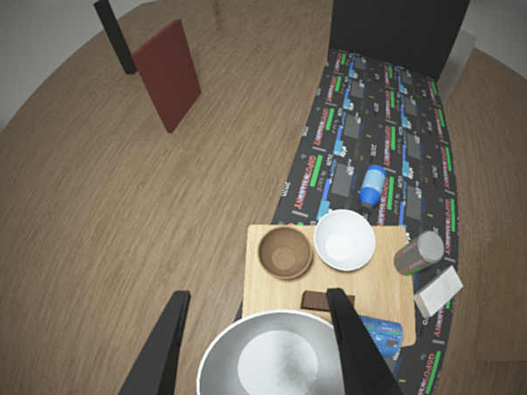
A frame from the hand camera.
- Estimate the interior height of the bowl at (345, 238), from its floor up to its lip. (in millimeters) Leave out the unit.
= 52
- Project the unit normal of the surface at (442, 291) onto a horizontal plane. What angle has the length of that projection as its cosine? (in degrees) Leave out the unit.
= 90
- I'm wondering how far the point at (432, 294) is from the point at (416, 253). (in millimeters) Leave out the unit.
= 129
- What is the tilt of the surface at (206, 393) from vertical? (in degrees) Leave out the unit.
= 2
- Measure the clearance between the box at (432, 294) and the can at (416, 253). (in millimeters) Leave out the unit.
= 43
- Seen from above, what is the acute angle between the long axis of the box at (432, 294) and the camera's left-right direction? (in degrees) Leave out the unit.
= 26
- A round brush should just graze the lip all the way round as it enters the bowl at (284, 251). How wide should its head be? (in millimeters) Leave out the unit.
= 102
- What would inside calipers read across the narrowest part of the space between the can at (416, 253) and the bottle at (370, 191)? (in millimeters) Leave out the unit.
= 110
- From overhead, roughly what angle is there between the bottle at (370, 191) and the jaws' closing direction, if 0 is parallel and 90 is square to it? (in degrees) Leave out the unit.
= 61
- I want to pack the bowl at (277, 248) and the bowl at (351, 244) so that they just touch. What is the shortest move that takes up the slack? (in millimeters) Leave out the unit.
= 8
